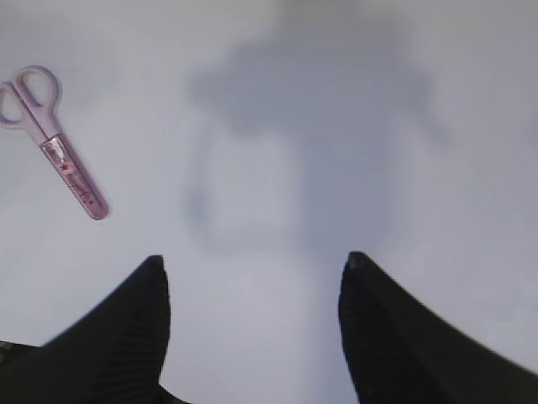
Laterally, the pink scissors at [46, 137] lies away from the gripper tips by 14.7cm to the left.
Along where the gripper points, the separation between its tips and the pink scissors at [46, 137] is 20.8cm.
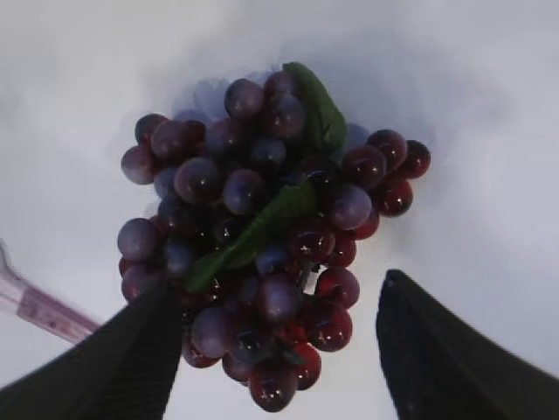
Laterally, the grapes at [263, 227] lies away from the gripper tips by 0.4cm to the left.
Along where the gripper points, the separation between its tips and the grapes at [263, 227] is 4.0cm.
